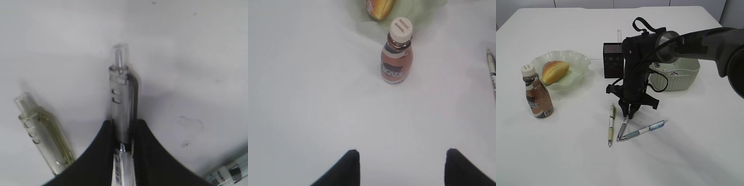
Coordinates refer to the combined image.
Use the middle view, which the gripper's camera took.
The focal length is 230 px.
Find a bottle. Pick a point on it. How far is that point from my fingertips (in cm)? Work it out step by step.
Where the fingertips would meet: pixel (402, 166), depth ≈ 12.0 cm
Bottle: pixel (397, 51), depth ≈ 35.4 cm
Forward = object depth - fingertip depth = 35.4 - 12.0 = 23.4 cm
Right of the fingertips ≈ -0.4 cm
Down from the fingertips ≈ -11.4 cm
Total distance = sqrt(forward^2 + right^2 + down^2) = sqrt(23.4^2 + (-0.4)^2 + (-11.4)^2) = 26.0 cm
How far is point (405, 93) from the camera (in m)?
0.469
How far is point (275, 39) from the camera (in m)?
0.475
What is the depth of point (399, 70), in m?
0.399
